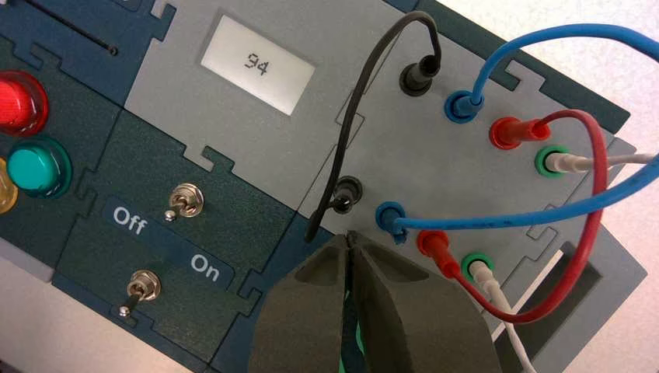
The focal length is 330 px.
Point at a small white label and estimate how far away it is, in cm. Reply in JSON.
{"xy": [245, 58], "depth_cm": 14.9}
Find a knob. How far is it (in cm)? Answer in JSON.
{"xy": [23, 99], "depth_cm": 15.7}
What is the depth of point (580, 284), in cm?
15.0
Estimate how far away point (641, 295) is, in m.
0.226
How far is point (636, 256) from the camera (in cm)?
22.1
